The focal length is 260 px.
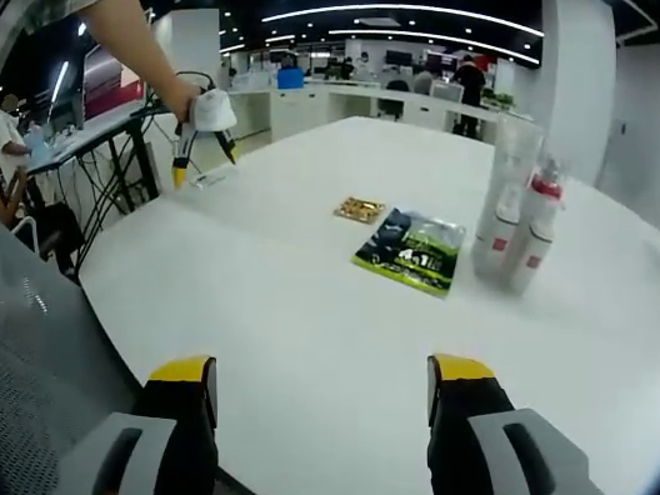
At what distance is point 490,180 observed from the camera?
254 mm

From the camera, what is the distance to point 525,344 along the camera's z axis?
0.202 meters

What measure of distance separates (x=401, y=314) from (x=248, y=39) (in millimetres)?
6207

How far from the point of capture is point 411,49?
434.0 centimetres

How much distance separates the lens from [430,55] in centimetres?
363.5

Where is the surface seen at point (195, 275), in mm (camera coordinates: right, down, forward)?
(-157, 33, 281)

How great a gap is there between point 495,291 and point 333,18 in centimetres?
647.4

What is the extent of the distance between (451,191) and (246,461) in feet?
1.685

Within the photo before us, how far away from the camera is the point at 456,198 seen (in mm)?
446

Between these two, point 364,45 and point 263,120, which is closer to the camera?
point 263,120

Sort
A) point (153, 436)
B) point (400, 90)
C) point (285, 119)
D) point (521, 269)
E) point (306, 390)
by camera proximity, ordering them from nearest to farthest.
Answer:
point (153, 436), point (306, 390), point (521, 269), point (285, 119), point (400, 90)

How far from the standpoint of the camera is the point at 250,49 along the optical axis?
169.61 inches

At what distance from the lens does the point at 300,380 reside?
0.623 feet

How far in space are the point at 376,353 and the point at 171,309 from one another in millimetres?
210

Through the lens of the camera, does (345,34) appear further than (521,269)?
Yes

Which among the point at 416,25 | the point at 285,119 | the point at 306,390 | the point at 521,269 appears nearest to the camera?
the point at 306,390

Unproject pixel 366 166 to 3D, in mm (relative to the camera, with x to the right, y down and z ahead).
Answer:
(81, -175, 553)

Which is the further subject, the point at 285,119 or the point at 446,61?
the point at 446,61

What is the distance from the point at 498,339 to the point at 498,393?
0.183 m

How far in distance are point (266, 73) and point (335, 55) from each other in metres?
3.003

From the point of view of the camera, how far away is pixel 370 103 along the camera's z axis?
3.083m

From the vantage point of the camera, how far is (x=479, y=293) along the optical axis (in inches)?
10.34

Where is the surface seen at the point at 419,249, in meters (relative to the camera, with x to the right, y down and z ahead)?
(0.112, 0.002, 0.319)
